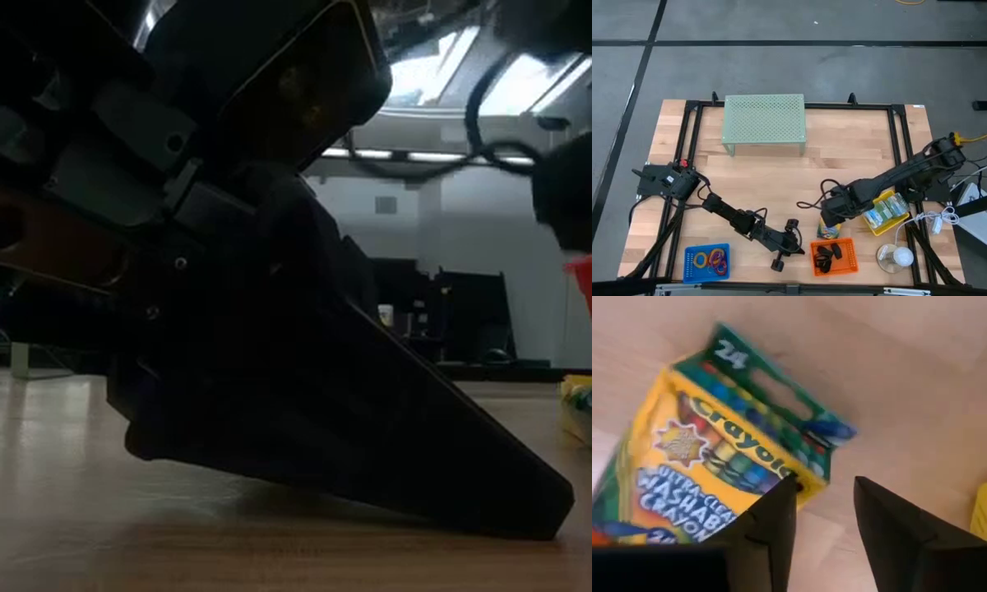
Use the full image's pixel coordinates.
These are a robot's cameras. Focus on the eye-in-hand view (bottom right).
Find the left/right offset of the green-and-yellow crayon box at pixel (x=705, y=460) relative to the tips of the gripper. In centimeters, please. Round it. Answer in JSON. Count right as positive.
Answer:
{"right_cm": -5}
Before grasping, in my camera's picture, do I need to go up or down to point straight at the green-and-yellow crayon box at pixel (x=705, y=460)? Answer in JSON.
Answer:
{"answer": "up"}
